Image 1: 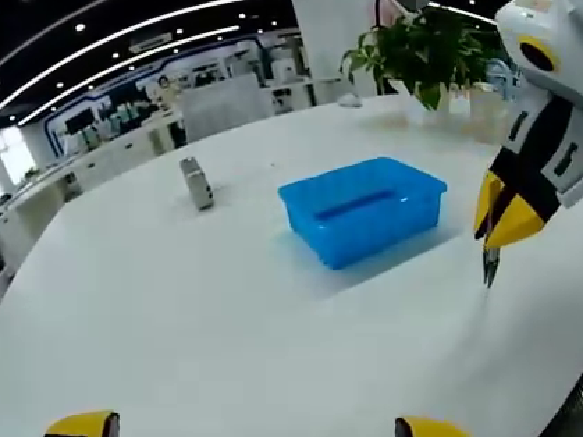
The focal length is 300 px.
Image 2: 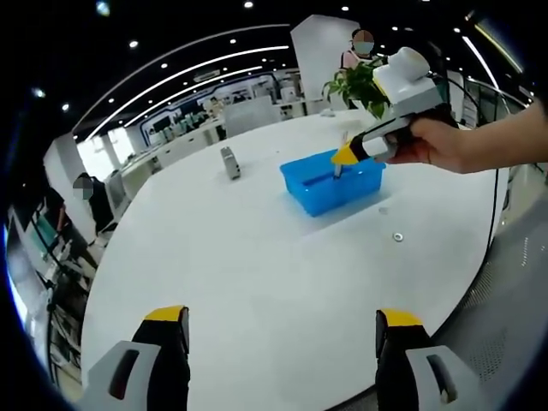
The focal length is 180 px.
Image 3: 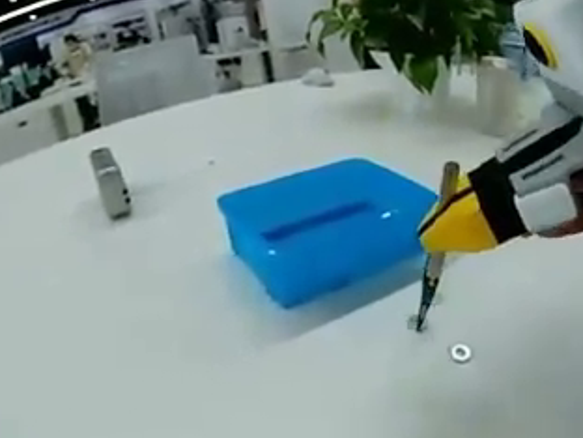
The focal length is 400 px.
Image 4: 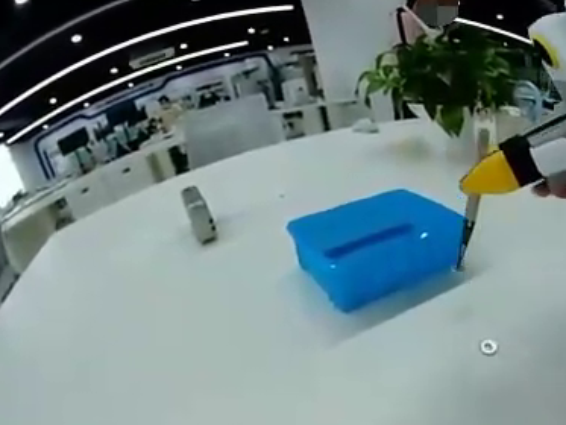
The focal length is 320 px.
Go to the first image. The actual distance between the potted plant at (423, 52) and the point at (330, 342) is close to 0.63 meters.
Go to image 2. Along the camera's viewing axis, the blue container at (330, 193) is 0.27 meters out.
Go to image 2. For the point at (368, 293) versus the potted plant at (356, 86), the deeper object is the potted plant at (356, 86).
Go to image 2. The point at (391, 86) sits 0.13 meters from the camera.
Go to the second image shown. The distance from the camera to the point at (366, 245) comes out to 0.23 meters.
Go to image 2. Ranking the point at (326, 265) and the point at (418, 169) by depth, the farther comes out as the point at (418, 169).
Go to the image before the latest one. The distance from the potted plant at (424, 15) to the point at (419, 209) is 0.44 meters.
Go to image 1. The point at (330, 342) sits 0.22 meters from the camera.
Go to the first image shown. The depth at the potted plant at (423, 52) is 0.53 meters.
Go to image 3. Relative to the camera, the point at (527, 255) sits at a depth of 0.34 meters.
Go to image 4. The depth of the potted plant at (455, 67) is 0.56 meters.
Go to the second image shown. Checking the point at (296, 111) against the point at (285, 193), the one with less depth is the point at (285, 193).
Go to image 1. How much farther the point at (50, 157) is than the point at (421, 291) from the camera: 4.00 meters.
